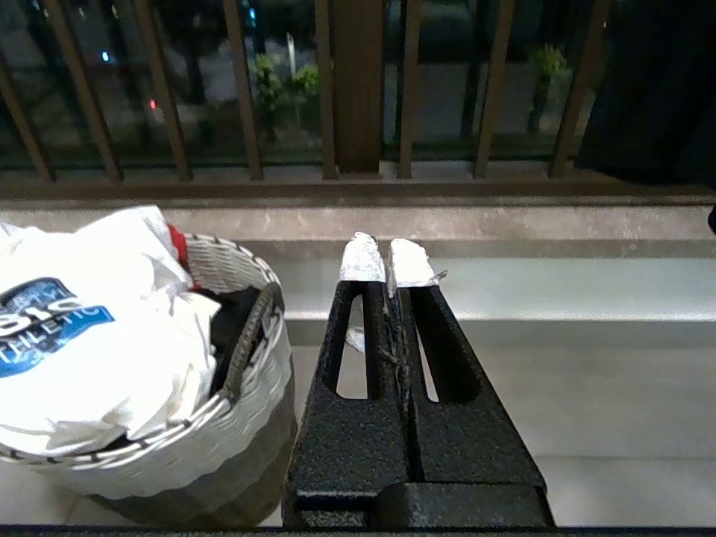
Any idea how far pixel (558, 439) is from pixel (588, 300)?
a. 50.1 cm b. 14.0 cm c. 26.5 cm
c
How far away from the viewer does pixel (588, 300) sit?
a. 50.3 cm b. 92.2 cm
b
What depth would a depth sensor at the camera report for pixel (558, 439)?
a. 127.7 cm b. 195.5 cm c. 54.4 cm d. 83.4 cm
d
